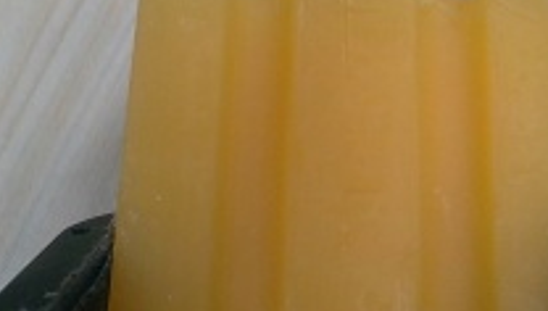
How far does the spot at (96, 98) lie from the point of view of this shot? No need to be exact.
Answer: Roughly 0.14m.
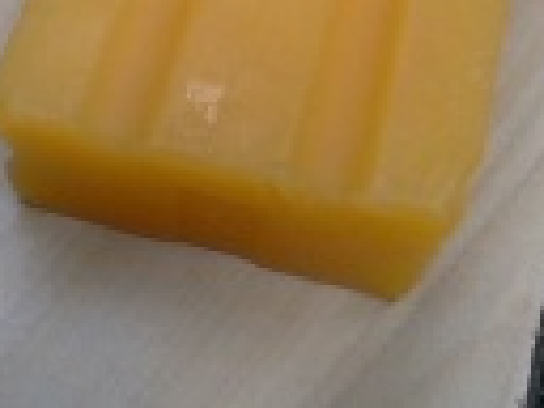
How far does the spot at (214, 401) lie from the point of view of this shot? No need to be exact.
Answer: Roughly 0.14m.
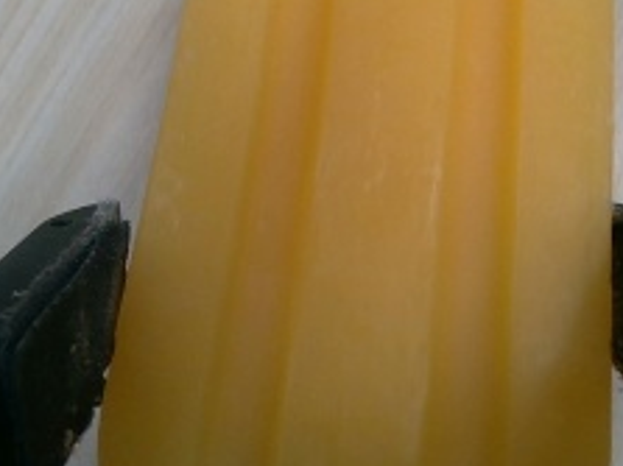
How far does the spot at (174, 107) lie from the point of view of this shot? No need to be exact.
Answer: Roughly 0.09m.
